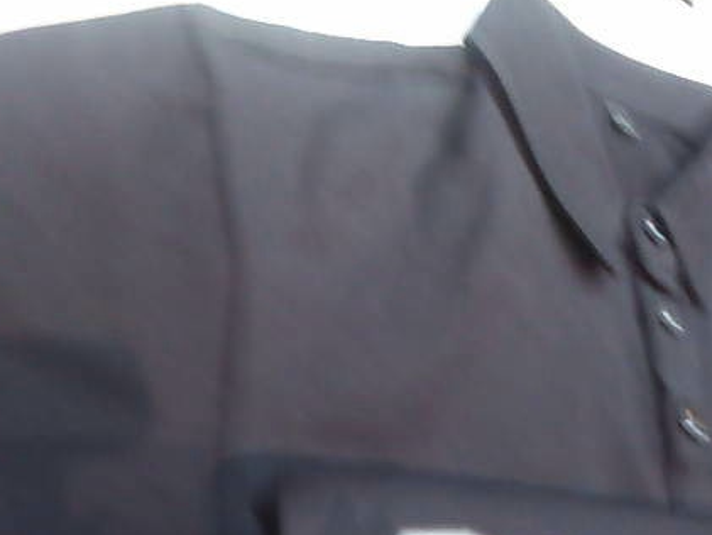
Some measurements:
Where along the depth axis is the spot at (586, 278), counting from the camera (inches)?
12.6 in
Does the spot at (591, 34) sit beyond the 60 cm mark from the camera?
No
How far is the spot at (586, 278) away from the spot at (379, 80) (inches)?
4.6 in
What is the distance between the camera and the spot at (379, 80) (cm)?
28.7 cm
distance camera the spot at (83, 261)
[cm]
19.4 cm
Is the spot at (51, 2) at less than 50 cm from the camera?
Yes
